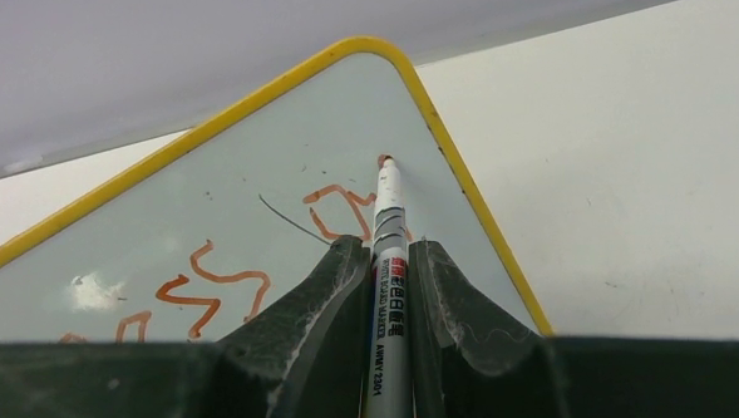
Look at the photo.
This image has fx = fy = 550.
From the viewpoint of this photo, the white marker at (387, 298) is five inches away.
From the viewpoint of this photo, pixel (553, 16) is nineteen inches away.
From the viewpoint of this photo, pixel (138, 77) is twenty-two inches away.
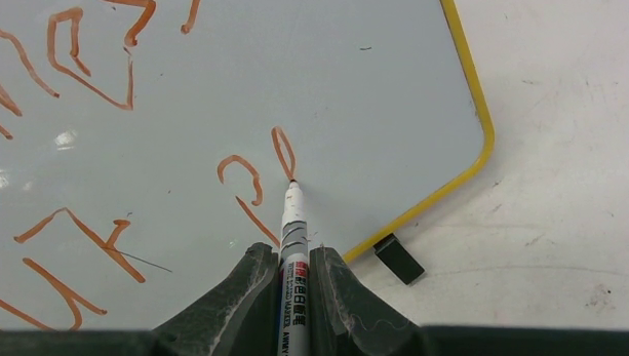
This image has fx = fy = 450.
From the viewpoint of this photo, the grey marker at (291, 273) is five inches away.
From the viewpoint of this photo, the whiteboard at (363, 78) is eight inches away.
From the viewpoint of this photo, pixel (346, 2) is seven inches away.
